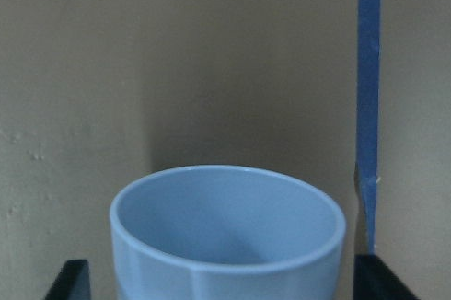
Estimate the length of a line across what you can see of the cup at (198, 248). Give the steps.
True span ≈ 7.6 cm
Edge pixels: (113, 248), (341, 248)
Span in pixels = 341 - 113 = 228 px
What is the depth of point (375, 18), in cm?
18.5
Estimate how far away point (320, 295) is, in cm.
13.5
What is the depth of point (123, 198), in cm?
16.5
